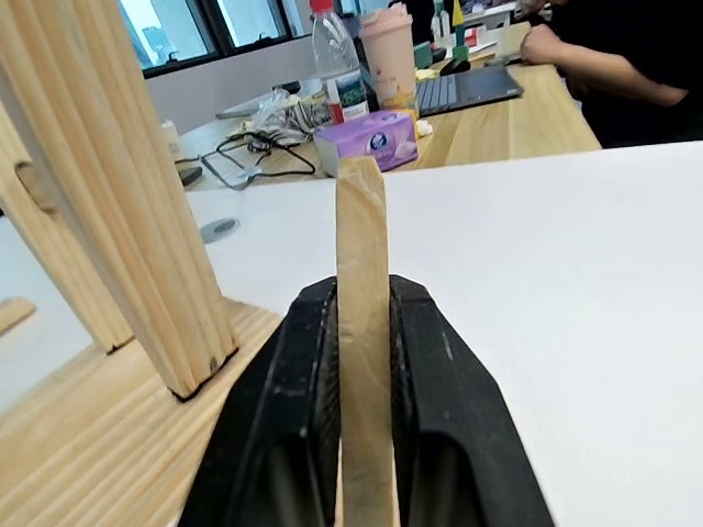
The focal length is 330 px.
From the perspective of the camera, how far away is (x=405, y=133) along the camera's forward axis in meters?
0.468

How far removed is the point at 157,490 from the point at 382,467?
12.7 centimetres

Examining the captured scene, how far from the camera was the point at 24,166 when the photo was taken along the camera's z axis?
7.07 inches

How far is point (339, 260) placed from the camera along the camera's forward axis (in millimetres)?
84

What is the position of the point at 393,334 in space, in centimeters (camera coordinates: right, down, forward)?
(0.8, 1.3, 7.6)

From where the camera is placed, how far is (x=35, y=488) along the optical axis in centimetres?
15.9

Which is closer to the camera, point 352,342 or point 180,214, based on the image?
point 352,342

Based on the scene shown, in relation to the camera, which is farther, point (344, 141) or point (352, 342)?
point (344, 141)

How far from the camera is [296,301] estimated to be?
0.080 m

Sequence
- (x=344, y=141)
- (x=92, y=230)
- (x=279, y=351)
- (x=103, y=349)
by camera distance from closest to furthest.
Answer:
1. (x=279, y=351)
2. (x=92, y=230)
3. (x=103, y=349)
4. (x=344, y=141)

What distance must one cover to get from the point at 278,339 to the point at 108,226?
101 millimetres

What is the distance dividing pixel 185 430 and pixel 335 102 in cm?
49.3

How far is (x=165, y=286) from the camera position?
0.479 ft

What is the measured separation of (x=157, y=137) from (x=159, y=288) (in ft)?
0.202

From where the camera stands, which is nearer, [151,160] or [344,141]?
[151,160]

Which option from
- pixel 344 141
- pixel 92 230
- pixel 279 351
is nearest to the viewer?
pixel 279 351

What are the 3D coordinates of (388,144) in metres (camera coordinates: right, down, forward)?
(0.043, -0.182, 0.463)

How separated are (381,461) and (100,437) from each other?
0.574 feet

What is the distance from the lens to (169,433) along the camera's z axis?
168 millimetres

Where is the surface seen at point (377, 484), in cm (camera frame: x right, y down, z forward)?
(0.5, 5.0, 8.0)

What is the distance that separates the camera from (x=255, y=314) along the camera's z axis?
229mm

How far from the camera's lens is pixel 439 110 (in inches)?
24.85

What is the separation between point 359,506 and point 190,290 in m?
0.119
